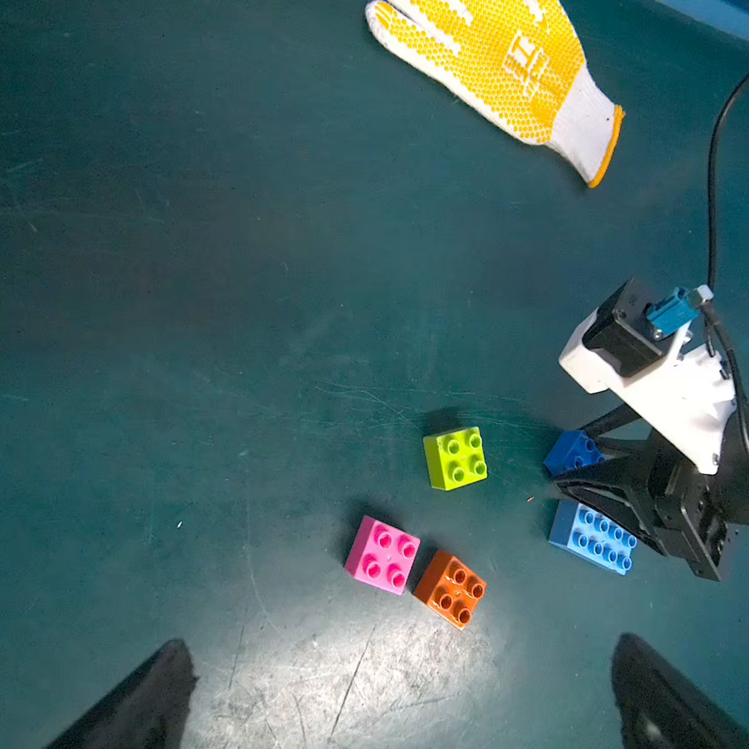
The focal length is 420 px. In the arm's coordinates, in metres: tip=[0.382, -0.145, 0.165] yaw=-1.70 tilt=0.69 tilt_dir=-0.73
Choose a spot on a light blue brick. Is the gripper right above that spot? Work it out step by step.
Light blue brick: at (592, 538)
Where the gripper would land: (290, 507)
Error right in the image ≈ 0.208 m
Error up in the image ≈ -0.033 m
Image right, in the arm's axes = (cos(yaw), sin(yaw)) = (cos(-1.70), sin(-1.70)) = (-0.129, -0.992)
Image up, in the arm's axes = (-sin(yaw), cos(yaw)) = (0.992, -0.129)
Move = error right × image right + error up × image up = 0.208 × (-0.129, -0.992) + (-0.033) × (0.992, -0.129) = (-0.060, -0.202) m
Target = tip + move = (0.382, -0.145) + (-0.060, -0.202) = (0.322, -0.347) m
Length of the move = √((-0.060)² + (-0.202)²) = 0.211 m
Lined up (within 0.02 m)? 0.211 ≥ 0.02, so no
